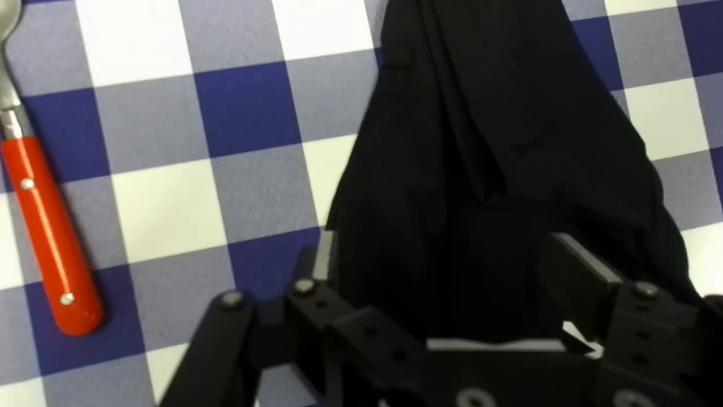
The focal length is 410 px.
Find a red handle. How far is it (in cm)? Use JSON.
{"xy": [74, 298], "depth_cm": 16.7}
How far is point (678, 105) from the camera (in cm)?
22.2
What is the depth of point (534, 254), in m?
0.18
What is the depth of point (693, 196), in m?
0.22
